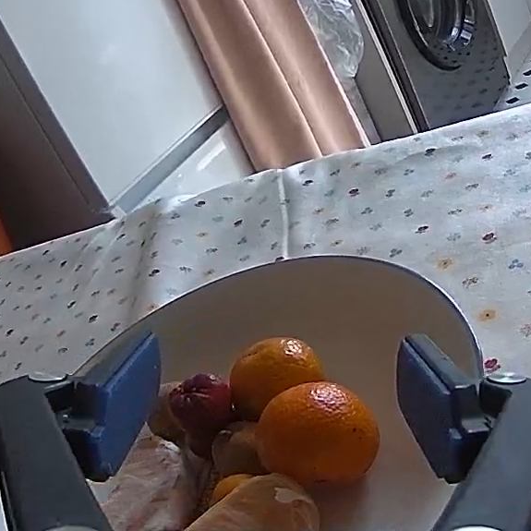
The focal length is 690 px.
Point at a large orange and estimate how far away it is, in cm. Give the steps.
Position in the image: (313, 435)
Edge pixels: (255, 437), (378, 429)
Size in pixels = √((378 - 255)² + (437 - 429)²) = 123 px
Real size ≈ 4.2 cm
Distance = focal length · real size / size in pixels = 690 · 4.2 / 123 = 23.6 cm
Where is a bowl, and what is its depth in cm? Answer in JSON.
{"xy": [355, 310], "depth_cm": 28.7}
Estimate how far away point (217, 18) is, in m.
1.238
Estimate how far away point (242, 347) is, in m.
0.315
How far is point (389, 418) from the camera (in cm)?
24.8
